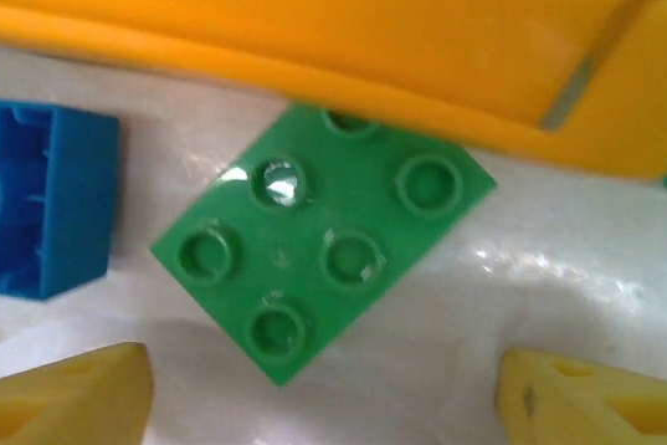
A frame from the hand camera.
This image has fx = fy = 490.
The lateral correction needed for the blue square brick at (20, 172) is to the left.
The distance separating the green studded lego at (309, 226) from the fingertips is 3 centimetres.
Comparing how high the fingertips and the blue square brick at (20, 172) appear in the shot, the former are lower.
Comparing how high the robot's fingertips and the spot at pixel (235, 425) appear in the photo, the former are higher.
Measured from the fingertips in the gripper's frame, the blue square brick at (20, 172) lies 5 centimetres left, 4 centimetres up and 1 centimetre forward.
